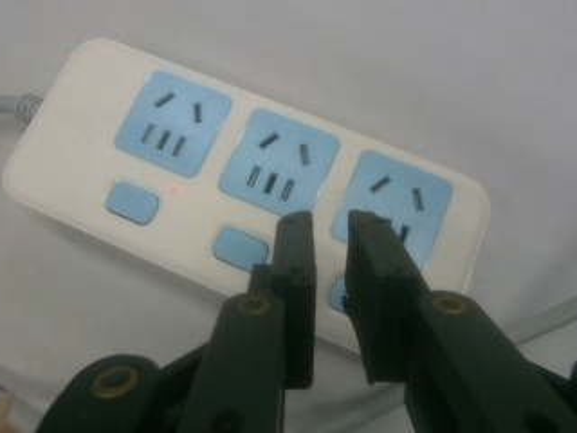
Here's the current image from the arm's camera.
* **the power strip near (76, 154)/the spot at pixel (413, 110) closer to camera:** the power strip near (76, 154)
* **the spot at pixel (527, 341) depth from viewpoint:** 14.7 cm
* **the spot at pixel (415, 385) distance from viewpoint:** 7.2 cm
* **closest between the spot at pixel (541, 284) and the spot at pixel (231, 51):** the spot at pixel (541, 284)
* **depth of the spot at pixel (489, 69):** 17.2 cm
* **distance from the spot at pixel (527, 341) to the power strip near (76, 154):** 18.1 cm
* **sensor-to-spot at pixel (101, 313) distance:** 15.7 cm
